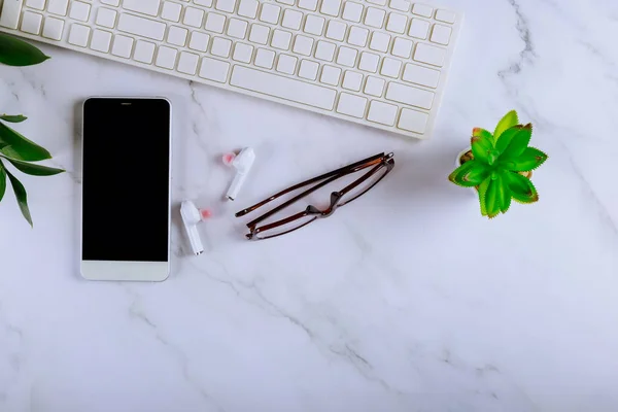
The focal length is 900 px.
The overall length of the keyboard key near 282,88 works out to 88 mm.
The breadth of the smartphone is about 74 mm.
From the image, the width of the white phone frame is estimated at 77 mm.
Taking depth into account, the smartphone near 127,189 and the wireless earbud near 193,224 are 65 mm apart.
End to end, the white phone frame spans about 157 mm.
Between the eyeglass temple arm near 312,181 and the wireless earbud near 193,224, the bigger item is the eyeglass temple arm.
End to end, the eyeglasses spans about 139 mm.
